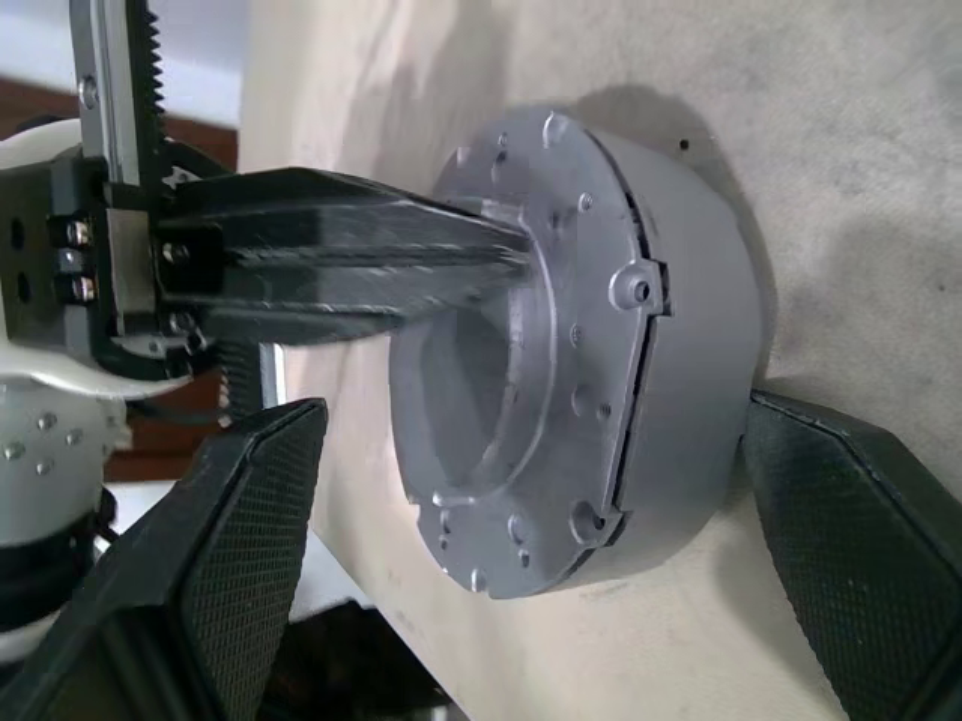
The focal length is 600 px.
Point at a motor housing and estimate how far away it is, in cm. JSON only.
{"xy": [600, 361], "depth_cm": 8.4}
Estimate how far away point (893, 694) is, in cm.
6.4
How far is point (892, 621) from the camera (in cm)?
6.3
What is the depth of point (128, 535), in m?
0.065
